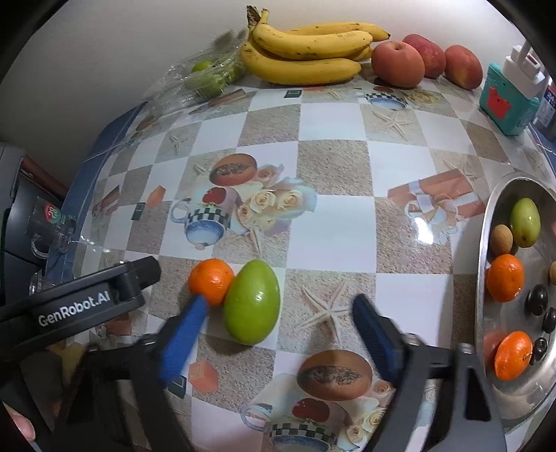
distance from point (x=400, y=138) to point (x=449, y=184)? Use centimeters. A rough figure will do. around 6 cm
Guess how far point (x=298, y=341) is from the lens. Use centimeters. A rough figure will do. around 14 cm
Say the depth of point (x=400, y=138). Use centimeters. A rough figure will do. around 16 cm
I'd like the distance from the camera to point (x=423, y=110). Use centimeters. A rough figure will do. around 17 cm
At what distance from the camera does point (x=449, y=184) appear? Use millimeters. around 138 mm
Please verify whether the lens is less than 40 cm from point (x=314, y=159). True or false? true
